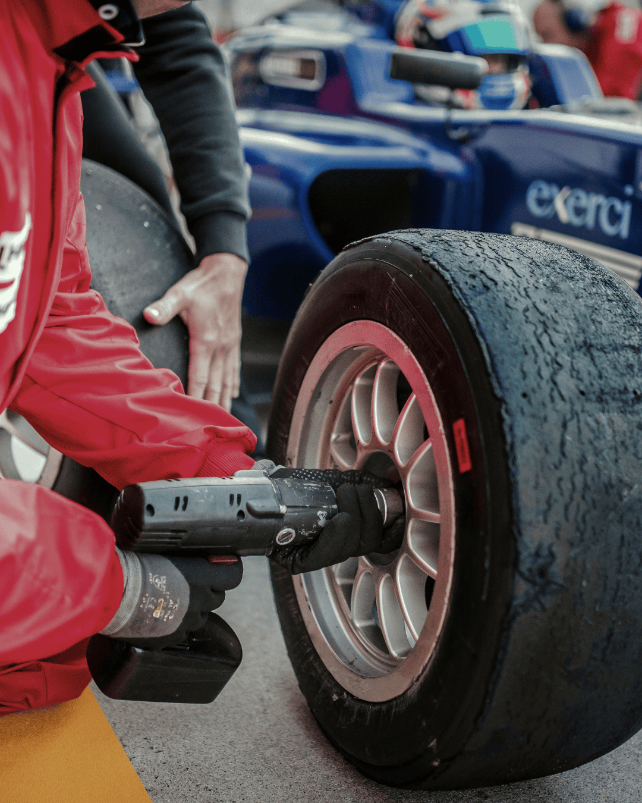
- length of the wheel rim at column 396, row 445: 37 centimetres
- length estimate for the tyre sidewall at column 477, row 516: 44 centimetres
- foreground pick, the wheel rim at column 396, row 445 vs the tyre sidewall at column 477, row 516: the tyre sidewall
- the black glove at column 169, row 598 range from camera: 105 centimetres
